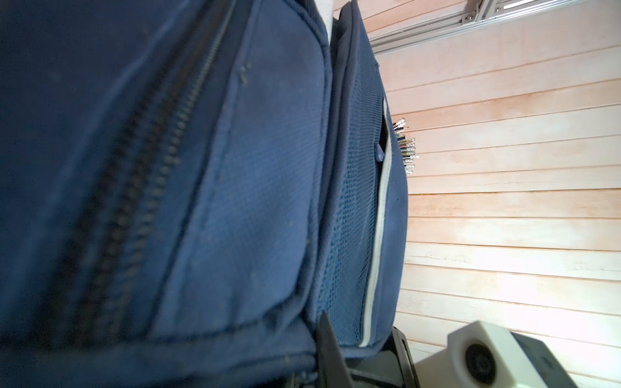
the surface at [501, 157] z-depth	0.598 meters
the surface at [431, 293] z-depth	0.664 meters
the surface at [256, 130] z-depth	0.061 meters
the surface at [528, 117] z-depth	0.574 meters
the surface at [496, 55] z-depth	0.593 meters
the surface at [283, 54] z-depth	0.074 meters
